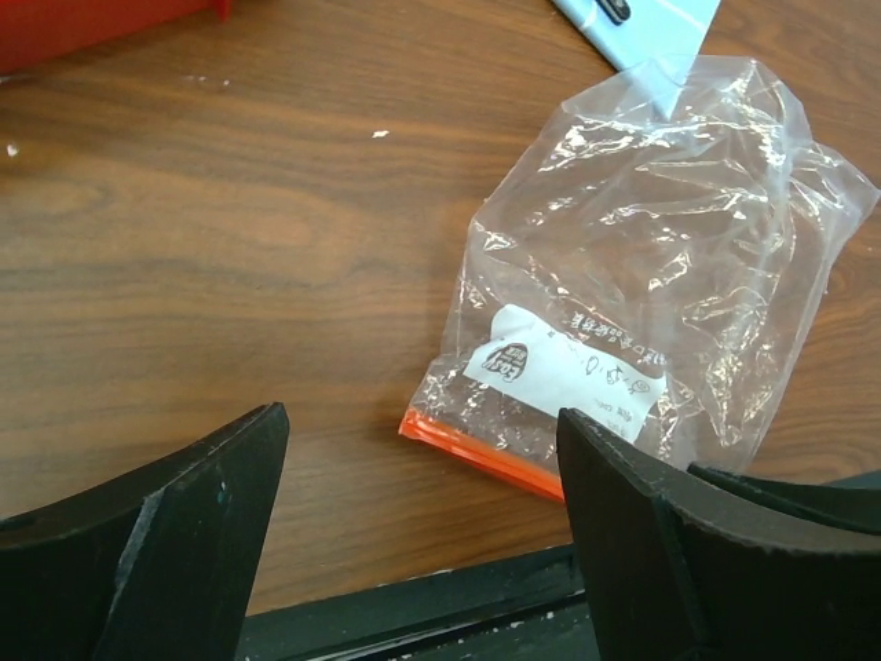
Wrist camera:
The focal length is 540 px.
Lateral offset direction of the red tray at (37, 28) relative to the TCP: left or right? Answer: Left, no doubt.
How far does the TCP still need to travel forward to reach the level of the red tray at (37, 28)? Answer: Roughly 0.109 m.
